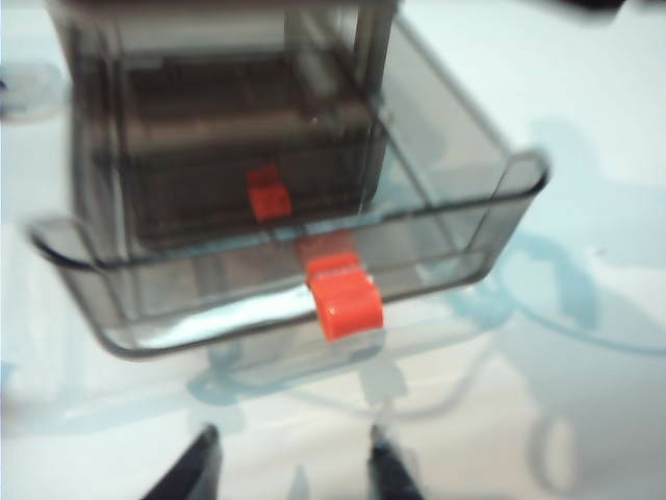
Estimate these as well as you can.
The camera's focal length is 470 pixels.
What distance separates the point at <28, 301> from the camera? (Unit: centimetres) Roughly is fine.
Seen from the camera, the point at <28, 301> lies at a depth of 20 cm.
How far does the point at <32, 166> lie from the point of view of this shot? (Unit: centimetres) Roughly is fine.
The point at <32, 166> appears at a camera distance of 26 cm.
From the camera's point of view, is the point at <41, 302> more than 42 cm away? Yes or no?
no
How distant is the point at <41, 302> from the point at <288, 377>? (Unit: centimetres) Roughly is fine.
Measured in 3D, the distance from the point at <288, 377> to the point at <41, 302> is 11 cm.
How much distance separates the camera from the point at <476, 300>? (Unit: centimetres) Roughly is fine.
The estimated depth of the point at <476, 300> from the camera is 23 cm.
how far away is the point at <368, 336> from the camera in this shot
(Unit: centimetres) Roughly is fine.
From the viewpoint of this photo, the point at <368, 336> is 21 cm away.
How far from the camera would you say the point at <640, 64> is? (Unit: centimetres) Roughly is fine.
The distance between the lens and the point at <640, 64> is 45 cm.
